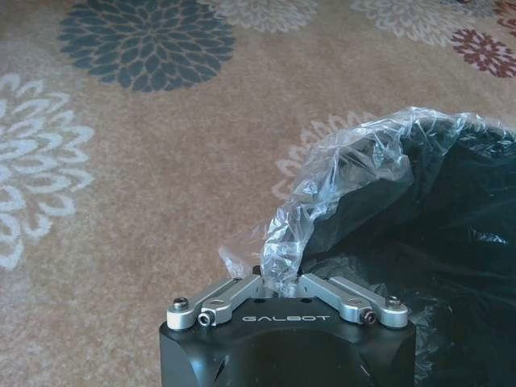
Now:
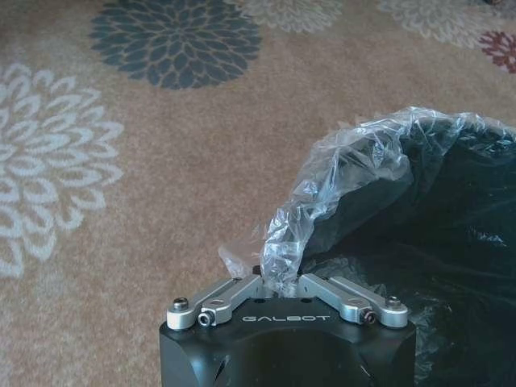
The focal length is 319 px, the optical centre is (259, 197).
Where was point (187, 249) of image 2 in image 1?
[159, 253]
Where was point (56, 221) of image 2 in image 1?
[22, 229]
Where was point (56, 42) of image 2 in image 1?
[22, 44]
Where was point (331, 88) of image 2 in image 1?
[305, 88]
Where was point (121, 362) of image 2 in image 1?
[90, 369]
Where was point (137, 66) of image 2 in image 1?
[108, 69]
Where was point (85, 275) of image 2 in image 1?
[53, 283]
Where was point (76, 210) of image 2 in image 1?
[44, 217]
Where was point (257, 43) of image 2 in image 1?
[231, 43]
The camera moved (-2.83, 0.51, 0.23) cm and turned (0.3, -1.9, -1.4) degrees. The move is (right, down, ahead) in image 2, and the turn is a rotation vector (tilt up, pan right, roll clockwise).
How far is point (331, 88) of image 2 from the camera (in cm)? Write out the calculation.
Match in image 1: (305, 88)
Lens distortion: small
With the camera's turn undone = (305, 88) rotated by (-0.3, 1.9, 1.4) degrees = (318, 91)
Shift in x = 318 - 331 = -13 px
Pixels from centre = 318 - 259 = 59 px
Depth = (focal length · move right - pixels from centre · move ahead) / shift = (319 · (-2.83) - 59 · 0.23) / (-13) = (-902.77 - 13.57) / (-13) = -916.34 / (-13) = 70.5 cm
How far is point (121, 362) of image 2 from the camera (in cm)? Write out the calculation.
Match in image 1: (90, 369)
Lens distortion: small
With the camera's turn undone = (90, 369) rotated by (-0.3, 1.9, 1.4) degrees = (99, 364)
Shift in x = 99 - 121 = -22 px
Pixels from centre = 99 - 259 = -160 px
Depth = (focal length · move right - pixels from centre · move ahead) / shift = (319 · (-2.83) - (-160) · 0.23) / (-22) = (-902.77 - (-36.8)) / (-22) = -865.97 / (-22) = 39.4 cm
